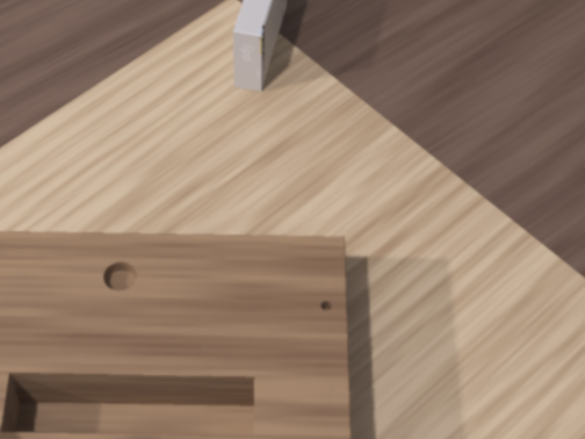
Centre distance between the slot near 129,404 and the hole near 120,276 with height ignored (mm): 60 mm
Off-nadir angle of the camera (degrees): 34 degrees
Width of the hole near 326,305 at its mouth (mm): 5 mm
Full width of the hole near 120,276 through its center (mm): 14 mm
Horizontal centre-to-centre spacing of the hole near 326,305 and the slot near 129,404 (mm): 92 mm
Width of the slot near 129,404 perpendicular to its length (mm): 26 mm
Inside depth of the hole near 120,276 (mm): 7 mm
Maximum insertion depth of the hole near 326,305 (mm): 6 mm
